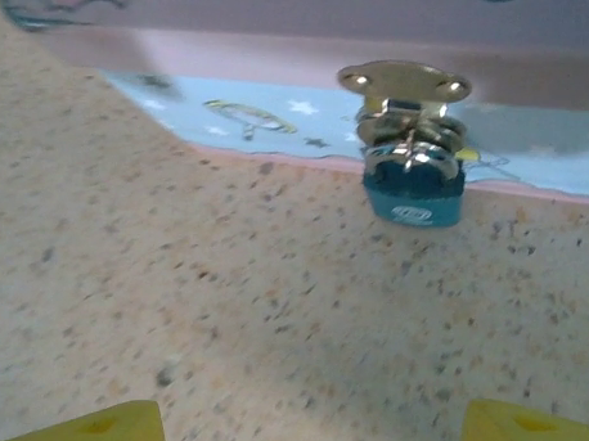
Tapping the tin hasp near 405,85 on its right edge sends it which way, away from the centre or toward the centre of the image?
toward the centre
Someone directly in front of the camera, looking back at it, wants to face the tin hasp near 405,85. Should they turn right or left?
left
Of the two sideways gaps around the teal padlock near 413,192, is the gap to the left border the smaller one?
no
To centre the teal padlock near 413,192 in the shot, which way should the camera pan, left or right?
right
